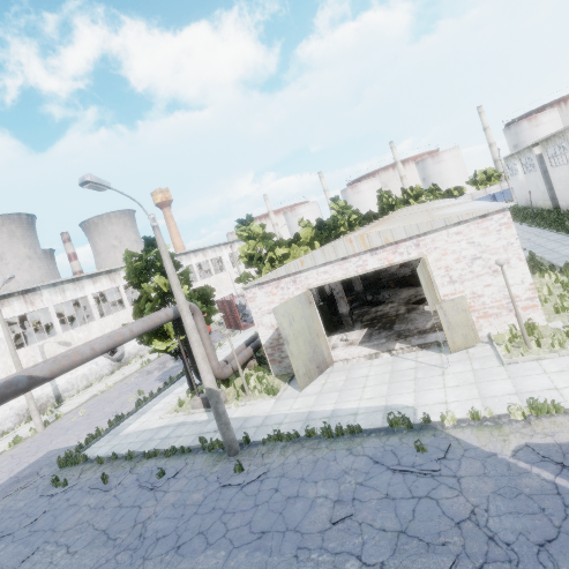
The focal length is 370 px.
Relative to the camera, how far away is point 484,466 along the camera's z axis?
925cm

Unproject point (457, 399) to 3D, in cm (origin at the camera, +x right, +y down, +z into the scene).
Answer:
(547, 361, 1230)

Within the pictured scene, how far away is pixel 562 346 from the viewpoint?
1321cm

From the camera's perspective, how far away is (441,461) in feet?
32.5

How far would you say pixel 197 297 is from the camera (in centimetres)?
2172

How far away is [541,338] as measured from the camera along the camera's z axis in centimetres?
1433

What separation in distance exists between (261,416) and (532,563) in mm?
10495

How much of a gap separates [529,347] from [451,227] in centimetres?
529

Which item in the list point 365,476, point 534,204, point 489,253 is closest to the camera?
point 365,476

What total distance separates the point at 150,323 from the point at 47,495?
7756 mm

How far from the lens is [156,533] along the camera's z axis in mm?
10831

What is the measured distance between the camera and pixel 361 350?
19244mm

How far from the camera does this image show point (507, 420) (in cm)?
1056

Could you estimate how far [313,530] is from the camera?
9.10 m

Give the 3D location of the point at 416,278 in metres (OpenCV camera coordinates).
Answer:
(10.19, -0.55, 29.22)

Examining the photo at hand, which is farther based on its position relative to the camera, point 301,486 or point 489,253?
point 489,253

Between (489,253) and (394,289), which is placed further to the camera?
(394,289)

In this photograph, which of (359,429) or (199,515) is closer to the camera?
(199,515)

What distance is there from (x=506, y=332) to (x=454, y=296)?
2.44 meters

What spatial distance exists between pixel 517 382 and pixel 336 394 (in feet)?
20.9

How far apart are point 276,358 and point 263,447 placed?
6.75m

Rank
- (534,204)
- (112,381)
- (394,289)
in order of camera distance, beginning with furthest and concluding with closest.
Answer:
(534,204) > (112,381) > (394,289)

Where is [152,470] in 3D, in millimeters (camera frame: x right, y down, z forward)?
(-4966, 6906, 14347)
